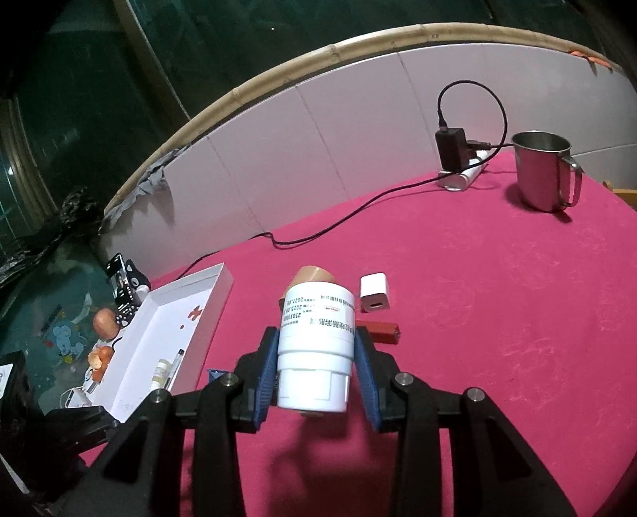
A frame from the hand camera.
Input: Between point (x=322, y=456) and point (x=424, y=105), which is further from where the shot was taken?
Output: point (x=424, y=105)
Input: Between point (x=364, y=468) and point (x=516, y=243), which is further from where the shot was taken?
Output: point (x=516, y=243)
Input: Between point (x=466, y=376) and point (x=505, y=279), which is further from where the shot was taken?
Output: point (x=505, y=279)
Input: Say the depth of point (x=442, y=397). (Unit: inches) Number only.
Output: 2.8
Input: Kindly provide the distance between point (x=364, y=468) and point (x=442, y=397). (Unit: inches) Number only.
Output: 4.6
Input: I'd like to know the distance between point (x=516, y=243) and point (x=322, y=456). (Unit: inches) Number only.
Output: 11.5
